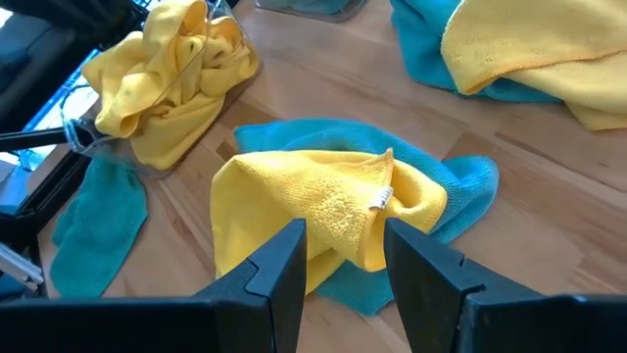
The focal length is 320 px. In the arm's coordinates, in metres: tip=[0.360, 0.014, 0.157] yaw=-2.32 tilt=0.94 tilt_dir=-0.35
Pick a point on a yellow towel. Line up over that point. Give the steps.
Yellow towel: at (323, 212)
Going straight down, the gripper lands at: (436, 291)
Error right in the picture ≈ -0.059 m
Error up in the picture ≈ 0.050 m
Picture right, in the arm's axes = (cos(yaw), sin(yaw)) = (cos(-2.32), sin(-2.32)) = (-0.681, -0.732)
Picture up, in the arm's axes = (-sin(yaw), cos(yaw)) = (0.732, -0.681)
Move = error right · picture right + error up · picture up = -0.059 · (-0.681, -0.732) + 0.050 · (0.732, -0.681) = (0.077, 0.009) m
Goal = tip + move = (0.360, 0.014) + (0.077, 0.009) = (0.437, 0.023) m
Length of the move = √(0.077² + 0.009²) = 0.078 m
Already lined up (within 0.02 m)? 0.078 ≥ 0.02, so no
